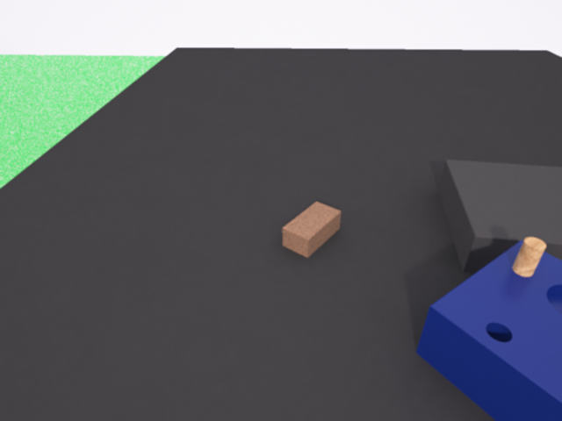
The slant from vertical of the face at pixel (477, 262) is 0 deg.
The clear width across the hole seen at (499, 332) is 1.4 centimetres.
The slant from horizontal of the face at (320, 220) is 1 deg.
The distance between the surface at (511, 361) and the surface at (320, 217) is 19.7 centimetres.
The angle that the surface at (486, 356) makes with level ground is 90 deg.
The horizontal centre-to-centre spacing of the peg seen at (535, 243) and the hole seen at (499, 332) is 6.7 centimetres.
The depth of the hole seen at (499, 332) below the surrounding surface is 1.3 centimetres.
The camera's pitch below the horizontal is 35 deg.
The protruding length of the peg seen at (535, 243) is 2.5 centimetres.
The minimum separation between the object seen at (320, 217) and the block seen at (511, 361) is 12.3 centimetres.
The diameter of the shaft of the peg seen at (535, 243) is 1.3 centimetres.
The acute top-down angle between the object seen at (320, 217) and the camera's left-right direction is 52 deg.
